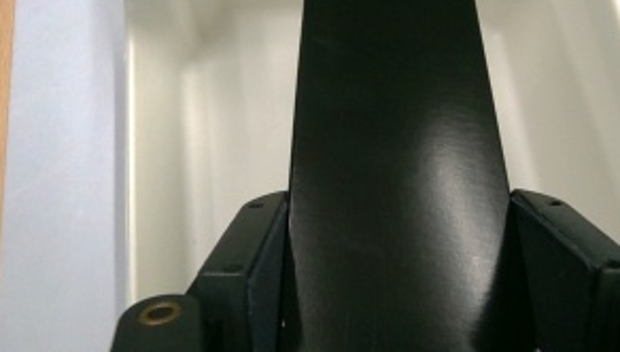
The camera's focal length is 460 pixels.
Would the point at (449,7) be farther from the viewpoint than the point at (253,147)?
Nope
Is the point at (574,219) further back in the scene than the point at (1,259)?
Nope
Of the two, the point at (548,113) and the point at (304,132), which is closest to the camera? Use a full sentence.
Between the point at (548,113) and the point at (304,132), the one that comes first in depth is the point at (304,132).
